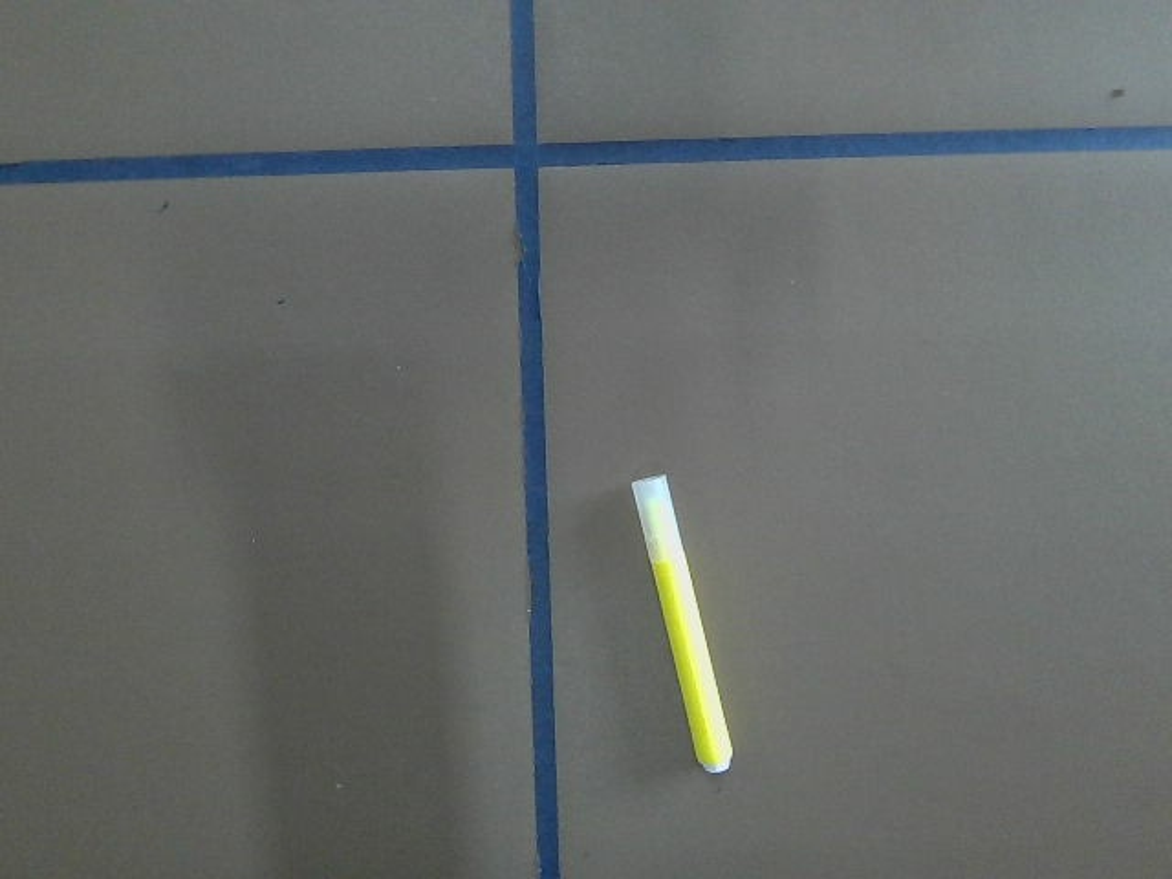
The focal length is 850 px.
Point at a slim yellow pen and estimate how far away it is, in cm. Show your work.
Location: (682, 625)
Edges: (649, 478), (718, 771)
Apparent size = sqrt((718 - 649)**2 + (771 - 478)**2) = 301 px
True size ~ 13.0 cm
Distance from the camera = focal length * true size / apparent size = 850 * 13.0 / 301 = 36.7 cm
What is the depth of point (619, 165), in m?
0.37
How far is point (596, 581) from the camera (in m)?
0.38
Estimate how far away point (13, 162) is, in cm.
36.8
